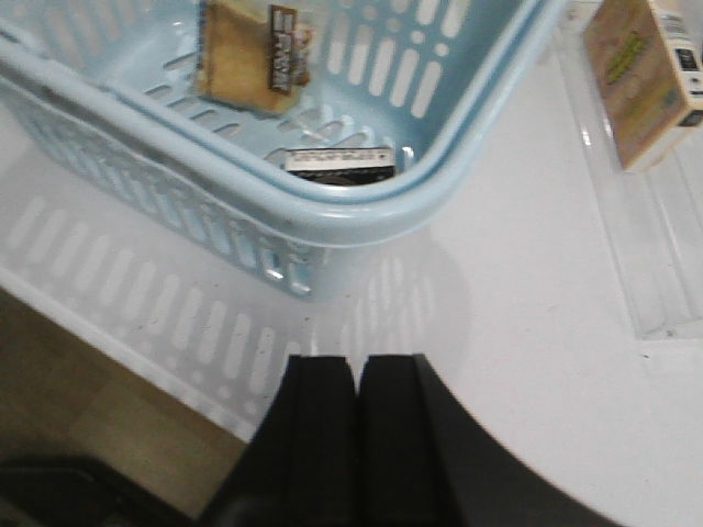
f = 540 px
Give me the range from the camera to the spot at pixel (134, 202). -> approximately 37.1 cm
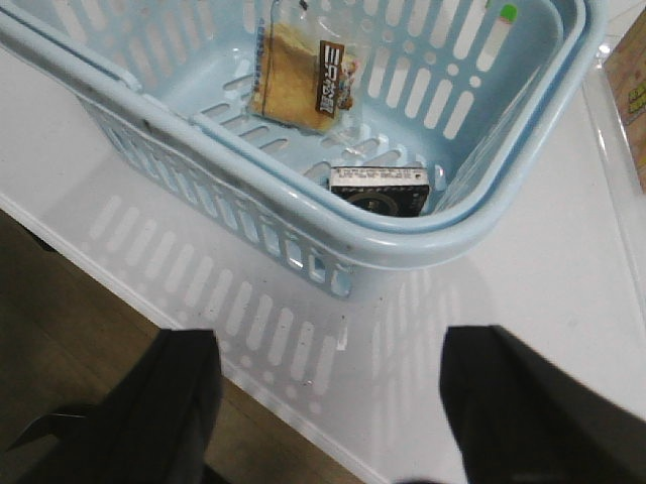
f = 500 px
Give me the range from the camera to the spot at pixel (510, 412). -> approximately 8.5 cm
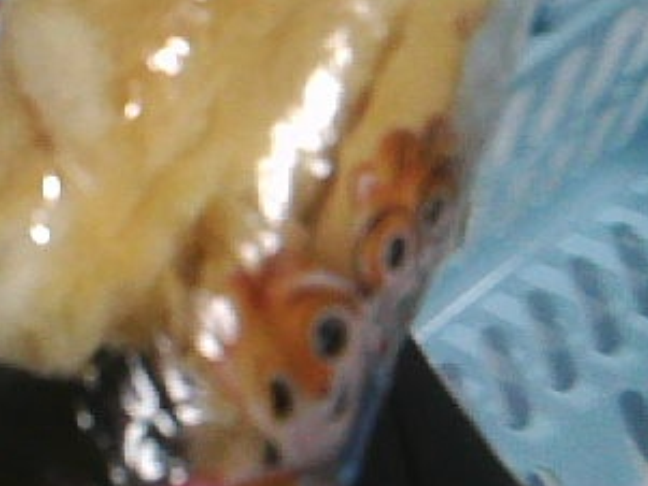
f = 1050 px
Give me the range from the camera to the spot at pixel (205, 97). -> approximately 8.7 cm
